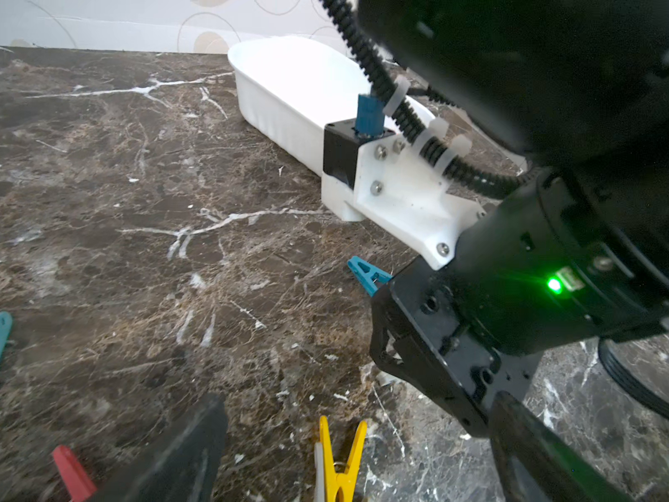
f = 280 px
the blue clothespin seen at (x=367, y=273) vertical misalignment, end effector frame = down 4.8 centimetres
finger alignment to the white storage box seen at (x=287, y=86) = left 9.8 centimetres, up 10.1 centimetres
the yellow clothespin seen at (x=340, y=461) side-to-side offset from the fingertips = left 1.0 centimetres
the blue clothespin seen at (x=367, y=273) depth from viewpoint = 26.0 centimetres
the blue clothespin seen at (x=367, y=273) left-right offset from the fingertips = right 1.1 centimetres
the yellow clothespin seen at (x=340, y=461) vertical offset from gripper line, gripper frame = down 10.6 centimetres
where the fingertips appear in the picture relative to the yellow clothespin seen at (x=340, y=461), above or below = above
